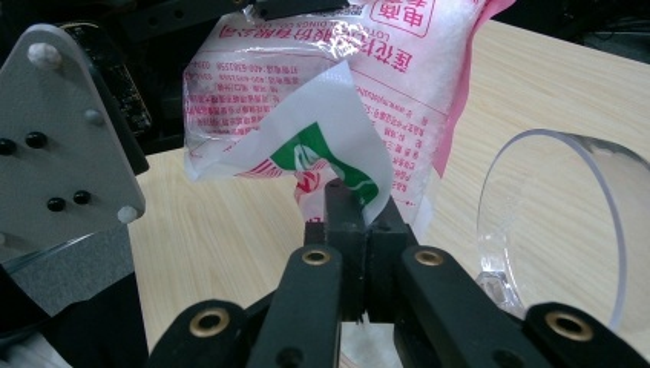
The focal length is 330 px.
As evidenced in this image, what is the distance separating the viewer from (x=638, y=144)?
312mm

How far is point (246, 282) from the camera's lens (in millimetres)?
295

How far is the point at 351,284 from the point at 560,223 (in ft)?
0.881

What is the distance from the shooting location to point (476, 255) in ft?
0.886

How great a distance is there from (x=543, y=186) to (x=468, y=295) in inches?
11.59

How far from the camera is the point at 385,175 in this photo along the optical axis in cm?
9.1

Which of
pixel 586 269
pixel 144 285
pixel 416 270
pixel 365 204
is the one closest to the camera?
pixel 416 270

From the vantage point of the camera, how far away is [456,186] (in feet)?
1.050

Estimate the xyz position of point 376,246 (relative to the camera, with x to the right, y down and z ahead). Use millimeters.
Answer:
(13, 15, 82)

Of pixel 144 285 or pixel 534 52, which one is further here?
pixel 534 52

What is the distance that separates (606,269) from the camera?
0.799 feet

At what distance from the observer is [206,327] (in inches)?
2.37

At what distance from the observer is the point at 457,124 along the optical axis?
37.7 cm

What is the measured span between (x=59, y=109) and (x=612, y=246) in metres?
0.346

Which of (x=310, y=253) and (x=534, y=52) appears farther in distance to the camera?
(x=534, y=52)

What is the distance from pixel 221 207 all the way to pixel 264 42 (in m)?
0.266

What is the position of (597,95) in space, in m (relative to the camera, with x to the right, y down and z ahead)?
(0.302, -0.097, 0.366)
